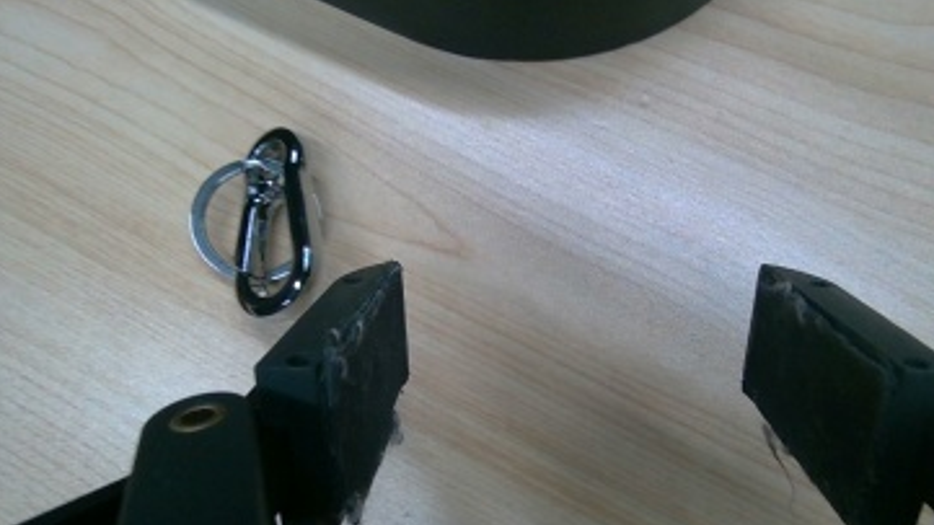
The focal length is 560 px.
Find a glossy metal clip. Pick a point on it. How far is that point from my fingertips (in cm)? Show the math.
Where the fingertips would meet: pixel (576, 314), depth ≈ 11.2 cm
Glossy metal clip: pixel (267, 285), depth ≈ 13.4 cm
Ahead = object depth - fingertip depth = 13.4 - 11.2 = 2.2 cm
Right of the fingertips ≈ -7.2 cm
Down from the fingertips ≈ -0.5 cm
Total distance = √(ahead² + right² + down²) = √(2.2² + (-7.2)² + (-0.5)²) = 7.5 cm
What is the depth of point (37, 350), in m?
0.132
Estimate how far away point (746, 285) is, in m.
0.135
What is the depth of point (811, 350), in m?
0.082
